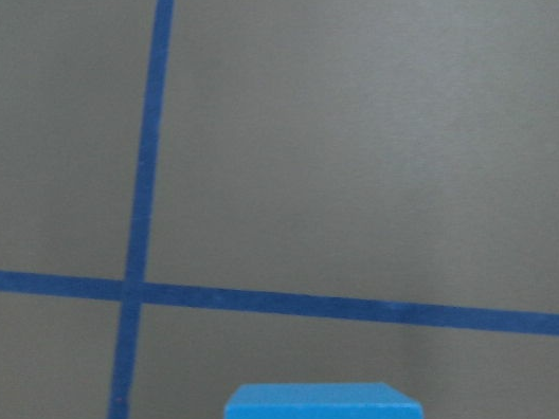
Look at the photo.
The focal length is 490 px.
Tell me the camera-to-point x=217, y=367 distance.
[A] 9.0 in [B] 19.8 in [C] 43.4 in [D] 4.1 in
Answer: [A] 9.0 in
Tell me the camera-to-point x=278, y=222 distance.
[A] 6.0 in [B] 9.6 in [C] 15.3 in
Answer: [B] 9.6 in
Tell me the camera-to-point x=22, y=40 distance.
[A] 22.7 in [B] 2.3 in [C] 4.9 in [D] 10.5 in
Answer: [D] 10.5 in
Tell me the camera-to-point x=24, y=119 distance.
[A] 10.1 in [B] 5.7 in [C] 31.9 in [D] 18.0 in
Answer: [A] 10.1 in
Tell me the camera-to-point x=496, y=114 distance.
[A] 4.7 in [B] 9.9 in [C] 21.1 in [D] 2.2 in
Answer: [B] 9.9 in
